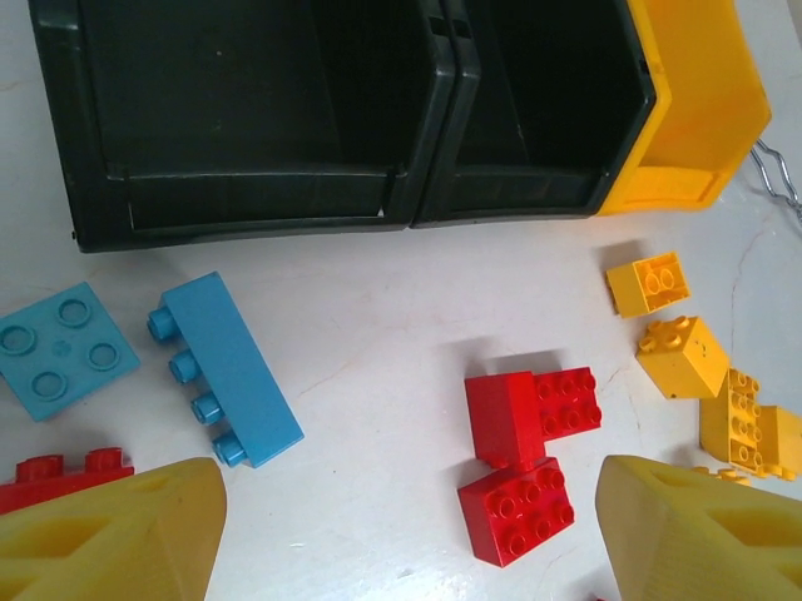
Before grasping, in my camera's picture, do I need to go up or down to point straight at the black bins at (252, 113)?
up
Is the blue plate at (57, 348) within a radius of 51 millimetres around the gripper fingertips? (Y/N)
N
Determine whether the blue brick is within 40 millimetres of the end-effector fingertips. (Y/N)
N
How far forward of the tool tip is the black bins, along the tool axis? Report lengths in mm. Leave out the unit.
158
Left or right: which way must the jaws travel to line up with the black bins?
left
